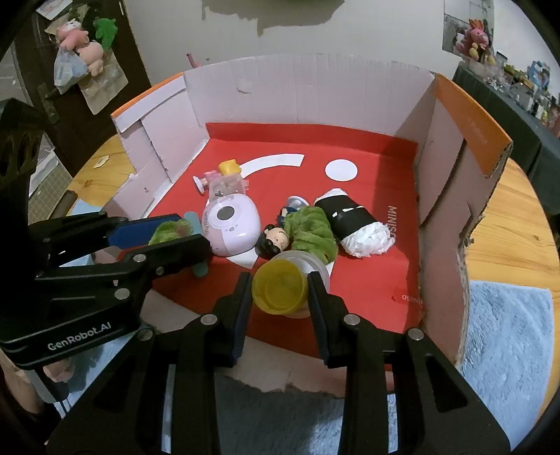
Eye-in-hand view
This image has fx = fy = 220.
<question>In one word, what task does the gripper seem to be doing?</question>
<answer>Grasping</answer>
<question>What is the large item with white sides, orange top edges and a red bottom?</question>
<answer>An open box</answer>
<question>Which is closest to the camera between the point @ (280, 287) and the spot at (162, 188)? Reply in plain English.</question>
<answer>It's the point @ (280, 287).</answer>
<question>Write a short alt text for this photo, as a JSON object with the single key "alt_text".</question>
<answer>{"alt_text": "A black gripper with yellow-tipped fingers reaches into an open box holding several small items."}</answer>
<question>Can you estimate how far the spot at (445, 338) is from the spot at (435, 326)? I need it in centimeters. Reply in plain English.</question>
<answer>It's about 1.6 centimeters.</answer>
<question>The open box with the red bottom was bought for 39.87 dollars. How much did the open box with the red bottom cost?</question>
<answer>The open box cost 39.87 dollars.</answer>
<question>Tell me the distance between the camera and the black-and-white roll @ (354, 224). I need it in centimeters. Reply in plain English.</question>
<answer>That's 13.6 centimeters.</answer>
